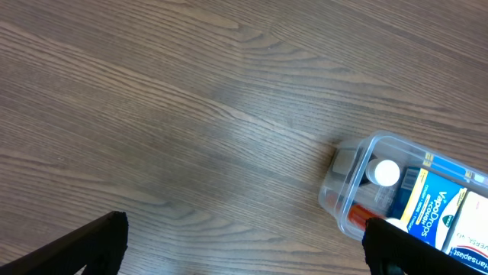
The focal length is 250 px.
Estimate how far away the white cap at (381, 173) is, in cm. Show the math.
Physical size ≈ 2.8 cm
Endpoints: (381, 185), (383, 160)
Size in pixels = √((383 - 381)² + (185 - 160)²) = 25 px
Depth = focal length · physical size / size in pixels = 250 · 2.8 / 25 = 28.0 cm
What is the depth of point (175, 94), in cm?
36.0
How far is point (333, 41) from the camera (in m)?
0.384
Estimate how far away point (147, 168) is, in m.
0.356
